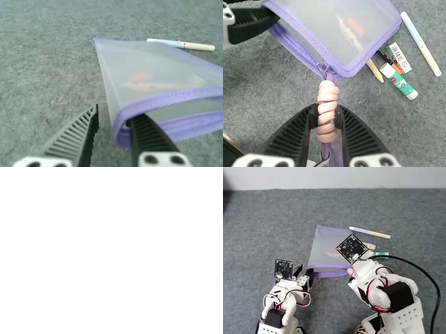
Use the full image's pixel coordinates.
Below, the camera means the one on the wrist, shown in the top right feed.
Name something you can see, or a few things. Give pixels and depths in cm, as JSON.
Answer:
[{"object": "small green-white box", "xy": [399, 57], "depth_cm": 28.4}, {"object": "glue stick", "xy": [399, 81], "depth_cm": 27.9}, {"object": "pencil", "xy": [375, 69], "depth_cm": 28.3}]

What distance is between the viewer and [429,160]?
0.301 metres

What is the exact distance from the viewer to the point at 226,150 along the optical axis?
0.241 meters

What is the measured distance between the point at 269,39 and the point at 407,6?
267 millimetres

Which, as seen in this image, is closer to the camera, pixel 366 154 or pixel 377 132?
pixel 366 154

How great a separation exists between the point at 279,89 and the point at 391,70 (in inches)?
7.69

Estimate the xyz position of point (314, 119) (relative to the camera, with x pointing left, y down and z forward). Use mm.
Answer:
(17, 27, 118)

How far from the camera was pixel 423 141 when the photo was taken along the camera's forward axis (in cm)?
30.1

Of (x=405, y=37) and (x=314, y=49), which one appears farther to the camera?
(x=405, y=37)

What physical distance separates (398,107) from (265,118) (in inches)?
9.23

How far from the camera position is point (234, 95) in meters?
0.250

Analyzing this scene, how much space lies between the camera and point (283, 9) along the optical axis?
16.5 centimetres

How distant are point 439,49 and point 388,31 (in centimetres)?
14.7

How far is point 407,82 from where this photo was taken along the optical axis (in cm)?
28.5

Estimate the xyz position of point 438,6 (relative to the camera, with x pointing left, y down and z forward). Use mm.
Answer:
(-207, -160, 323)

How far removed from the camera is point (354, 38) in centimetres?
20.1

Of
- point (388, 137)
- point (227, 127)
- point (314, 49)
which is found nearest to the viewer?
point (314, 49)

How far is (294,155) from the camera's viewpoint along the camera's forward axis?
0.079m
